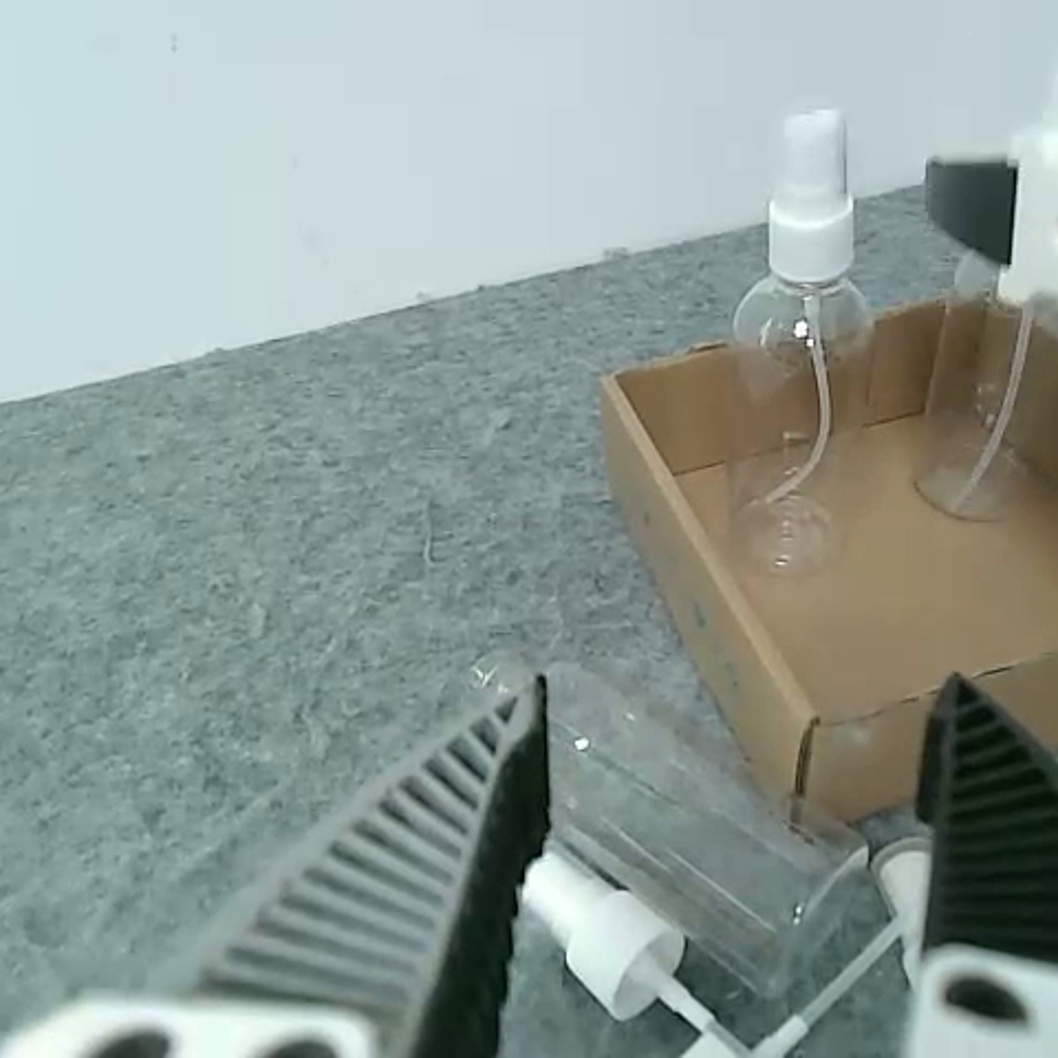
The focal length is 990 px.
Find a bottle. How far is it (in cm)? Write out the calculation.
Pixel: (799, 375)
Opposite edges: (735, 337), (870, 345)
Size in the image = sqrt((870 - 735)**2 + (345 - 337)**2) = 135 px
Physical size ~ 3.6 cm
Distance = focal length * physical size / size in the image = 990 * 3.6 / 135 = 26.4 cm
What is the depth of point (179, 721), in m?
0.273
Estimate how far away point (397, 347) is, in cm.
39.2
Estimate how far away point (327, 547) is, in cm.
31.5
